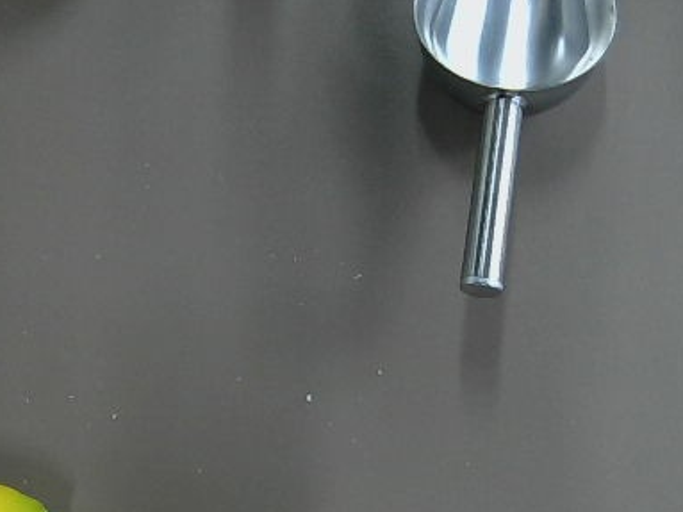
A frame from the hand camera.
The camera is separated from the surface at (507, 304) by 408 millimetres.
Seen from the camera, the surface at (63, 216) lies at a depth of 435 millimetres.
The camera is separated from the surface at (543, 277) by 409 millimetres.
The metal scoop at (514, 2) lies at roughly 426 millimetres from the camera.
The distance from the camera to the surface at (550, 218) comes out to 416 millimetres.
